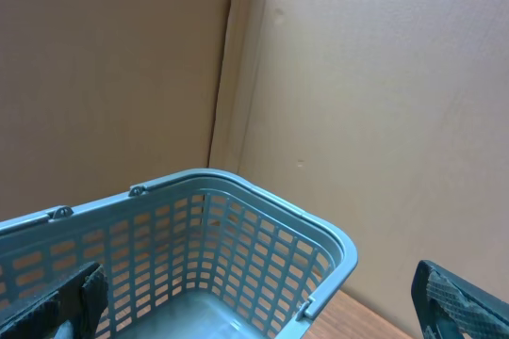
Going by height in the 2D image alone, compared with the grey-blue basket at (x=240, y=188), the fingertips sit lower.
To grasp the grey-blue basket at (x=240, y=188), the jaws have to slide left.
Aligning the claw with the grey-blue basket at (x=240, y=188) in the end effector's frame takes 3.4 cm left and 18.2 cm down.
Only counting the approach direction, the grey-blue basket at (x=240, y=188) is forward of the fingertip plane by 37.7 cm.
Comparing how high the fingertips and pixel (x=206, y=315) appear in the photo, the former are higher.
